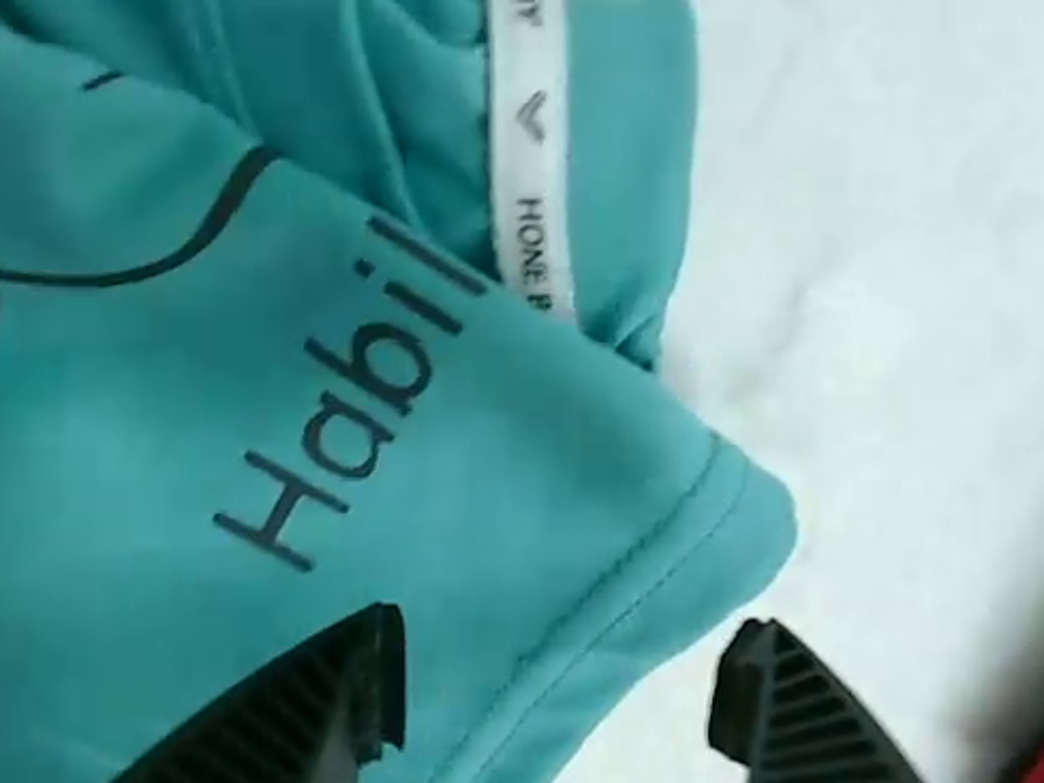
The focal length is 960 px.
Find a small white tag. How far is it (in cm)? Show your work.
Location: (529, 31)
Edge pixels: (490, 161), (565, 159)
Span in the image = √((565 - 490)² + (161 - 159)²) = 75 px
Actual span ≈ 1.1 cm
Depth = focal length · actual span / span in the image = 960 · 1.1 / 75 = 14.1 cm
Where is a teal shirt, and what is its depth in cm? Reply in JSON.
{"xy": [125, 405], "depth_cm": 15.5}
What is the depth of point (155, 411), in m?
0.156
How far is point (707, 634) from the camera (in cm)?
18.4
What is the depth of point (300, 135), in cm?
14.5
